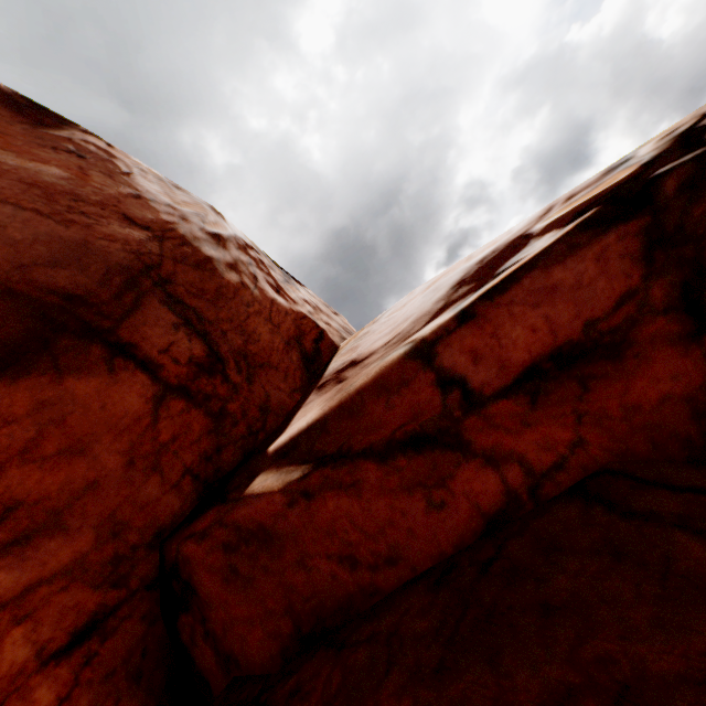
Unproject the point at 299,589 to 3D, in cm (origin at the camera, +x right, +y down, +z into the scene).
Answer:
(-54, 240, 359)

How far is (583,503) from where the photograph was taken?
9.62 ft

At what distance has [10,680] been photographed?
3.35 m

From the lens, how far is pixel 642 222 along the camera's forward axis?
386 centimetres

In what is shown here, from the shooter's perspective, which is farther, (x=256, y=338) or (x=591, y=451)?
(x=256, y=338)

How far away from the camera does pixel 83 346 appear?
4.26 meters

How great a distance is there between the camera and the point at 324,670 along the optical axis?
298cm

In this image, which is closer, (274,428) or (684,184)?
(684,184)

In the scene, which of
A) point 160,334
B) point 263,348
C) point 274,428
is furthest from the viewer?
point 263,348

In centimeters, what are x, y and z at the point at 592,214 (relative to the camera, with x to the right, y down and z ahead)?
(283, -163, 416)

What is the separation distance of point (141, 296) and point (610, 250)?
5870mm

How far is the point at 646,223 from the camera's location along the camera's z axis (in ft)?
12.6

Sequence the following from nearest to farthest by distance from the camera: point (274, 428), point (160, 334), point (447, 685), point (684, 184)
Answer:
point (447, 685) < point (684, 184) < point (160, 334) < point (274, 428)

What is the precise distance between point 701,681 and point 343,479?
283 cm

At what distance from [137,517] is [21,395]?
1.96m

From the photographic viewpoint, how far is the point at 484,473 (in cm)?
352

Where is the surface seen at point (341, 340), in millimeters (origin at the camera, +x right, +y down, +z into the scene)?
(-278, -305, 8477)

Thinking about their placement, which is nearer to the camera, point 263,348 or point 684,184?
point 684,184

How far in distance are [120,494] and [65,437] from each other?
96 cm

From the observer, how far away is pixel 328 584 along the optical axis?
11.6 feet

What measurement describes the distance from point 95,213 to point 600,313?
681 cm

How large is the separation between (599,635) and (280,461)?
12.0 ft

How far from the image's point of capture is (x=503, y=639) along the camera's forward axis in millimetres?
2451
